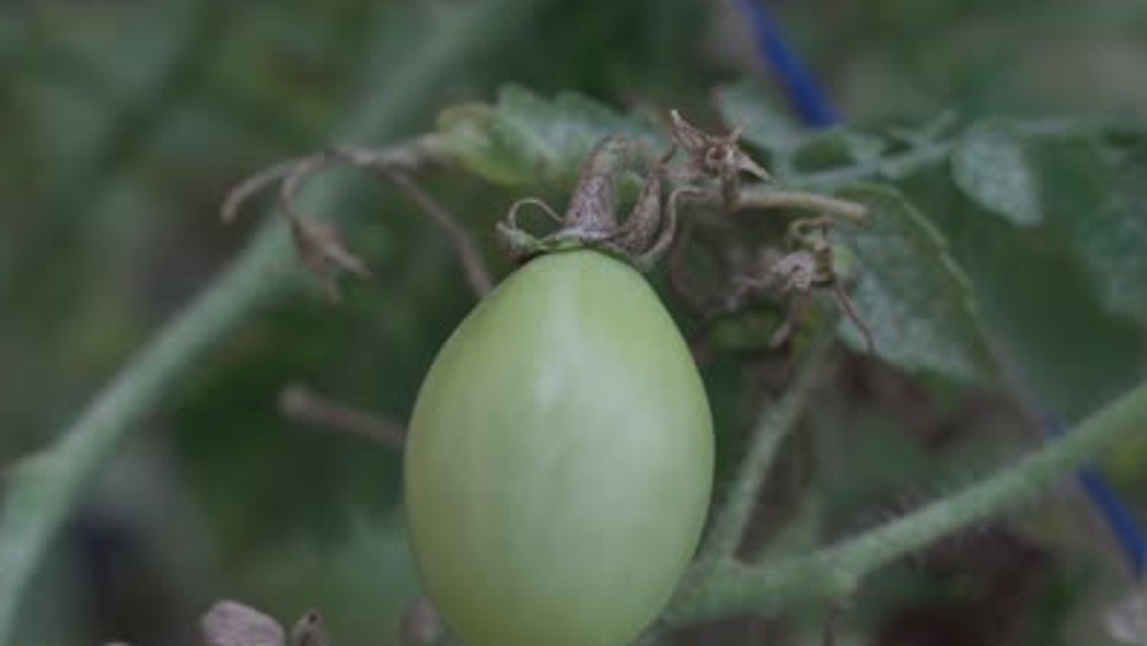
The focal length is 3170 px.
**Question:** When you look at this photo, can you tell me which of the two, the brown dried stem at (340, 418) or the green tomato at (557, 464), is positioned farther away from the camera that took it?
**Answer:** The brown dried stem.

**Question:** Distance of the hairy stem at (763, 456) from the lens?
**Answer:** About 38.3 cm.

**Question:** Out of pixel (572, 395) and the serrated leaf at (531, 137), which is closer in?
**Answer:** Pixel (572, 395).

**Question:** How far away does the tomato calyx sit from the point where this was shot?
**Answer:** About 36.0 cm.

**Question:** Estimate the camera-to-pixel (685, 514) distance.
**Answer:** About 34.2 cm.

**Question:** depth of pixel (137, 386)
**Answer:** About 43.5 cm.

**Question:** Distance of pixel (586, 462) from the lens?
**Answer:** About 33.4 cm.

